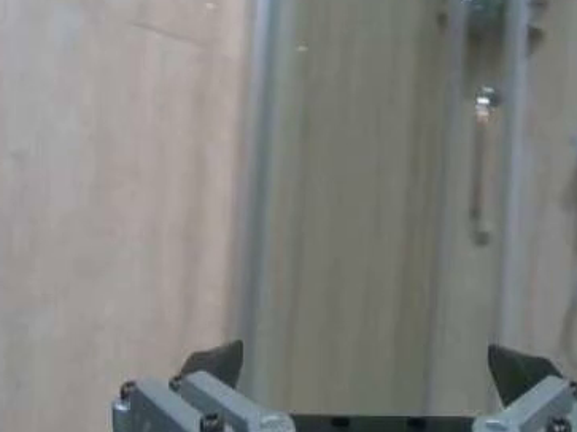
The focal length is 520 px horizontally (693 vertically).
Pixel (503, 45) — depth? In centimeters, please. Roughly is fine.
Roughly 66cm
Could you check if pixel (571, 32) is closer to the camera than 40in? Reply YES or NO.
NO
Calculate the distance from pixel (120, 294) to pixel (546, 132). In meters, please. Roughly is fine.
Roughly 1.06m
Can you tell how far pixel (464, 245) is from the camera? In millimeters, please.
Roughly 660mm
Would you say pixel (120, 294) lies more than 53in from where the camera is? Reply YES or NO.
NO
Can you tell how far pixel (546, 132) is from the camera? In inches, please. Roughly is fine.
Roughly 50in
